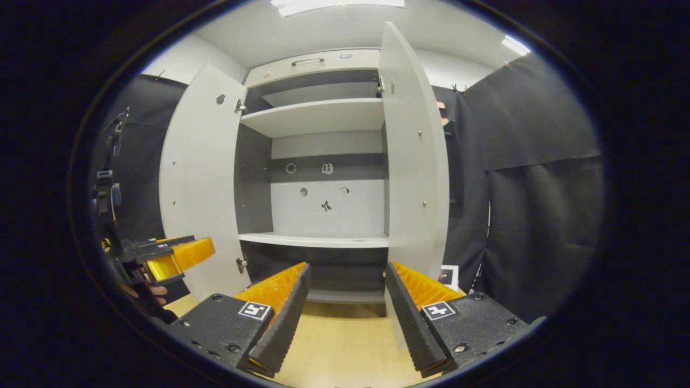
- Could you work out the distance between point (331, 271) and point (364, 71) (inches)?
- About 33.2 in
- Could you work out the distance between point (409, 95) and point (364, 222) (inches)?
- About 24.4 in
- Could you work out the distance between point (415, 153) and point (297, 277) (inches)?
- About 8.9 in
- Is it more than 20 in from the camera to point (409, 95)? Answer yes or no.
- No
